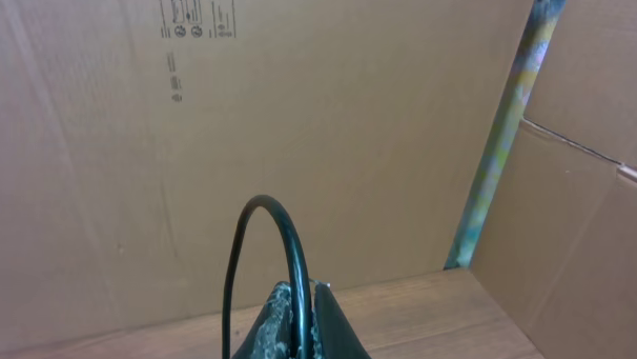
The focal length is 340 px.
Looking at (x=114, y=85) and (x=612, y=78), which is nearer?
(x=114, y=85)

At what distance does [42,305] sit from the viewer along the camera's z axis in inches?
26.17

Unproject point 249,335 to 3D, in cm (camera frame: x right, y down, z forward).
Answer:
(-1.3, 3.0, 6.5)

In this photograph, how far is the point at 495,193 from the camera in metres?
0.82

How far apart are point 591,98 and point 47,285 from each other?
3.435 ft

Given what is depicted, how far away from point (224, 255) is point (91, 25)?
471 mm

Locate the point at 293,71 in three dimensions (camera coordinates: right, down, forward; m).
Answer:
(-0.041, -0.180, 0.564)

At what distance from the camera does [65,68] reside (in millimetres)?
480

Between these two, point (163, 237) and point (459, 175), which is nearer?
point (163, 237)

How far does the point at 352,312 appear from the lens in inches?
31.93

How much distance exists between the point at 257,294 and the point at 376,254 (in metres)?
0.30

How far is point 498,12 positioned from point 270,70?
1.357ft

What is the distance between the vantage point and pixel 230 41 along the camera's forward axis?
1.702 ft

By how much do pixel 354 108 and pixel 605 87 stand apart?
0.41 metres

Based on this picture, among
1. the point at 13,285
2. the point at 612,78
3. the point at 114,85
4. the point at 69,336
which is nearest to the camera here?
the point at 114,85

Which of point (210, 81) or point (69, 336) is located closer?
point (210, 81)

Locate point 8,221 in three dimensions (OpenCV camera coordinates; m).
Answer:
(-0.529, 0.072, 0.565)

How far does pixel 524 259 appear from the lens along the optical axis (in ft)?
2.50

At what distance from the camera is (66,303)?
0.68 meters

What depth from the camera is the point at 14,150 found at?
0.51 metres

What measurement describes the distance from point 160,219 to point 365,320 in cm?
50.2

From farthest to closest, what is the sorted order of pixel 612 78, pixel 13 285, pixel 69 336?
pixel 69 336
pixel 13 285
pixel 612 78

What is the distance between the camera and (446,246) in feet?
2.94
